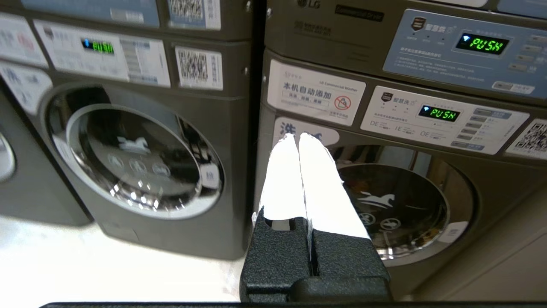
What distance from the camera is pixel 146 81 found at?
2.097ft

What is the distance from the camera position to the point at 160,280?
1172 millimetres

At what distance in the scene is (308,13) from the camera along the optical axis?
0.470 m

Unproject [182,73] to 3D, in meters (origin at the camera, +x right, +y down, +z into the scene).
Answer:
(-0.204, -0.180, 0.615)

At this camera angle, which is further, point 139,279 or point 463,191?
point 139,279

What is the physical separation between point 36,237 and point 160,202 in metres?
0.748

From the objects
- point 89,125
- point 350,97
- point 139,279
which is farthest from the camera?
point 139,279

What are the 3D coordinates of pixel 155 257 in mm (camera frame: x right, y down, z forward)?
(-529, 455, 1233)

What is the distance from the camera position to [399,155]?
63.0 cm

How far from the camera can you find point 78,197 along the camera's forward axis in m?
1.175

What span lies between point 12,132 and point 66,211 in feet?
1.427

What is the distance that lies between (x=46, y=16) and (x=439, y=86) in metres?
0.780

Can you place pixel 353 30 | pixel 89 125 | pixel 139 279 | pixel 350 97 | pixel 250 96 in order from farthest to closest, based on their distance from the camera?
1. pixel 139 279
2. pixel 89 125
3. pixel 250 96
4. pixel 350 97
5. pixel 353 30

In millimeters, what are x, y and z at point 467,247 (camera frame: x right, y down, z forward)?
(620, 295, 883)

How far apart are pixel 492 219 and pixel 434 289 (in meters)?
0.439

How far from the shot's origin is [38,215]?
1239 millimetres

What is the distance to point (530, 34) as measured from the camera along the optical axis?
0.422 m

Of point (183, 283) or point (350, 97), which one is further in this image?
point (183, 283)

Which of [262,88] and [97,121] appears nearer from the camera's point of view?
[262,88]

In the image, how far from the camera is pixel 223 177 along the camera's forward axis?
0.856m

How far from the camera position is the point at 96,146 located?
85.6cm

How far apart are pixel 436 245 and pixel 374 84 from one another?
0.621 metres

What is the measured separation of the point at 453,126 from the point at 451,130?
0.033 feet
